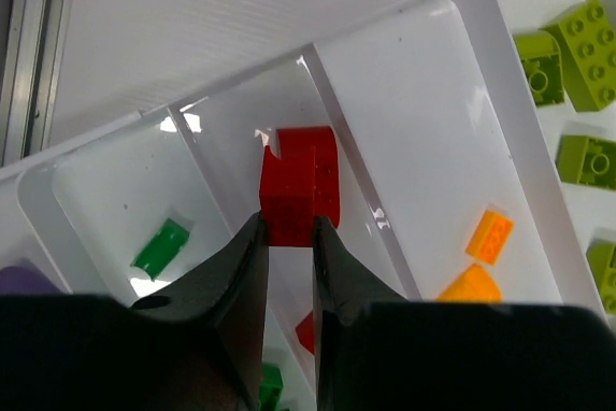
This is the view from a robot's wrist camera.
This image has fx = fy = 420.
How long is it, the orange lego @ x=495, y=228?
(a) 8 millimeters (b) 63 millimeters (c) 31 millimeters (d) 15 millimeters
c
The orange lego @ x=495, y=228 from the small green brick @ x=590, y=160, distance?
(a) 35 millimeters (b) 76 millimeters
b
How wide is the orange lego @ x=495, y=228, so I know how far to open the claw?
19 millimeters.
